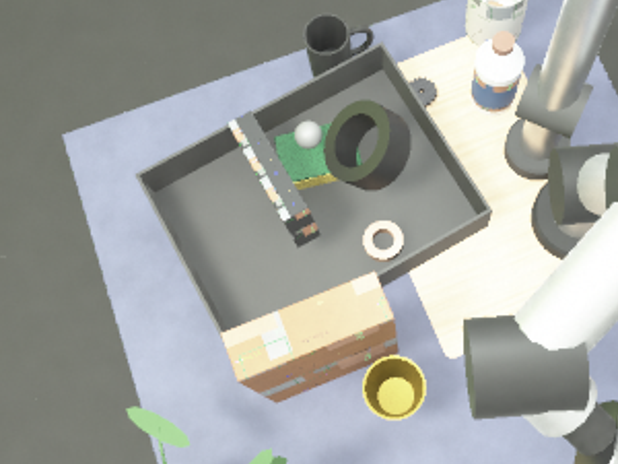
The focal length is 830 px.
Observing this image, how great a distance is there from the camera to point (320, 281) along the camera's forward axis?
118.1 centimetres

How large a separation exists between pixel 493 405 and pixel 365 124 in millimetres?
513

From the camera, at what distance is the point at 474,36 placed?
4.054 ft

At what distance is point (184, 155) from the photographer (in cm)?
119.7

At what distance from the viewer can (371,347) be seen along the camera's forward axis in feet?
3.324

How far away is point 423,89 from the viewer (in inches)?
48.79

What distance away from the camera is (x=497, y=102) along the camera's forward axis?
3.865 feet

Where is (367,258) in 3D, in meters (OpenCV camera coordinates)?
(0.086, 0.039, 1.182)

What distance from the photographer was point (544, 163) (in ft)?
3.795

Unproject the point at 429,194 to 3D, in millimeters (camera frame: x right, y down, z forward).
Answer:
(177, -54, 1198)

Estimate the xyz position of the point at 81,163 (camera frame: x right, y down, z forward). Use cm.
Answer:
(-33.9, -10.2, 128.3)

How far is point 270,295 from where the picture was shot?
118.4 centimetres

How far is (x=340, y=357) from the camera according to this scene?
0.998 m
